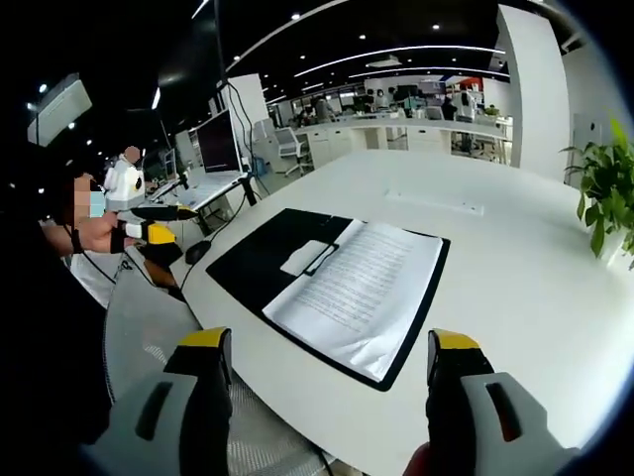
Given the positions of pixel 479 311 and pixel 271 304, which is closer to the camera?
pixel 479 311

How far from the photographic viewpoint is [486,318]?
0.223 meters

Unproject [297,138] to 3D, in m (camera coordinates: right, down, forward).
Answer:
(-0.470, -1.774, 3.220)

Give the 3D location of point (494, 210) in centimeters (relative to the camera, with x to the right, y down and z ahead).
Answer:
(46.1, -8.7, 42.6)

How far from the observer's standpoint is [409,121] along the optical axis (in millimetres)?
2415

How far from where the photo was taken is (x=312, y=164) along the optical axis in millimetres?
3441

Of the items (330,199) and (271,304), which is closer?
(271,304)

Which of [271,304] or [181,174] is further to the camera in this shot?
[181,174]

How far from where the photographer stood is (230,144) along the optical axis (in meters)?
0.596

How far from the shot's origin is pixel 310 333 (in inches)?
10.70

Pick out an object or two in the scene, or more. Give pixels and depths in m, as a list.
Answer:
- black folder (268, 260): 0.449 m

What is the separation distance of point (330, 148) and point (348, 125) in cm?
42.6

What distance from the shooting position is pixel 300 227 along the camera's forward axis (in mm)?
540

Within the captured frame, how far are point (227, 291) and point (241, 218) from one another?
1.155 ft

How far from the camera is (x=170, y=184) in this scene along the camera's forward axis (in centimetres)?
122.0

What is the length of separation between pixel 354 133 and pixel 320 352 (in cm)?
285.6

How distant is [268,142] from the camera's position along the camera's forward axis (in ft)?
11.248

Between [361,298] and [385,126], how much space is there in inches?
101.92
